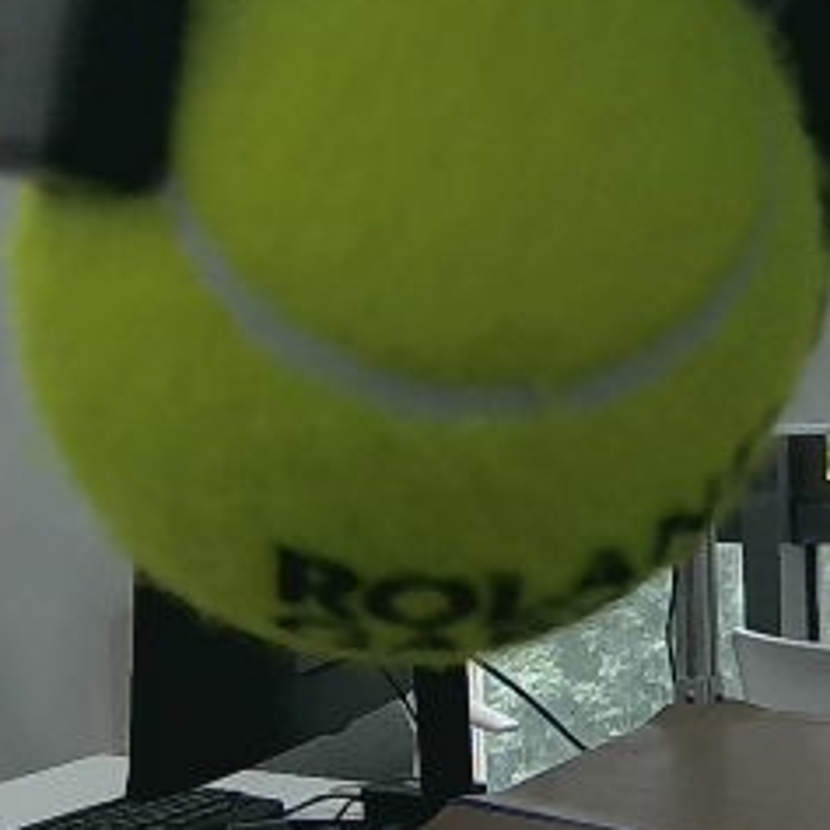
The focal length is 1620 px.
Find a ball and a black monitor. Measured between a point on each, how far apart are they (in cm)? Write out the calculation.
Ball: at (436, 355), depth ≈ 11.1 cm
Black monitor: at (225, 705), depth ≈ 106.8 cm
Gap in the image plane ≈ 22.0 cm
Depth gap = 106.8 - 11.1 = 95.7 cm
Distance = √(gap in the image plane² + depth gap²) = √(22.0² + 95.7²) = 98.2 cm
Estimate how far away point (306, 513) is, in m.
0.114
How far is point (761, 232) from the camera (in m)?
0.121
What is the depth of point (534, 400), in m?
0.113
